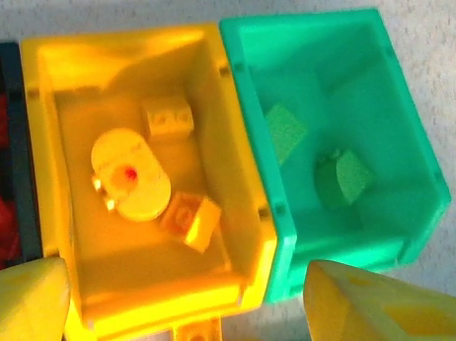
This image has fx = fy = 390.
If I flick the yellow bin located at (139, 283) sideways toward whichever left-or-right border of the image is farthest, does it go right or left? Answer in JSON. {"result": "right"}
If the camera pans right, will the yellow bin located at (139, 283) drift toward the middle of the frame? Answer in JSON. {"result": "no"}
